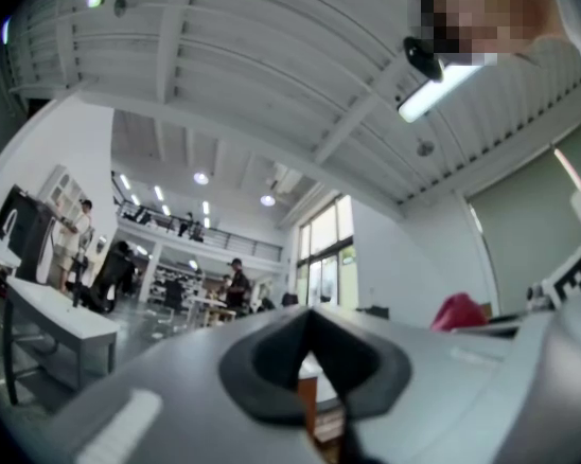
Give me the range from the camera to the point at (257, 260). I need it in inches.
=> The estimated depth of the point at (257, 260) from the camera is 263.3 in.
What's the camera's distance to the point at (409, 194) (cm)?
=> From where the picture was taken, the point at (409, 194) is about 223.4 cm away.
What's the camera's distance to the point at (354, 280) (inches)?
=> The range from the camera to the point at (354, 280) is 142.2 in.
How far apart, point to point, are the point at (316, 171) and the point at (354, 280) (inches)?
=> The distance separating the point at (316, 171) and the point at (354, 280) is roughly 115.0 in.
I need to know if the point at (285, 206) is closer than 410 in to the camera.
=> Yes
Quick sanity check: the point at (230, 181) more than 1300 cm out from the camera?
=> No
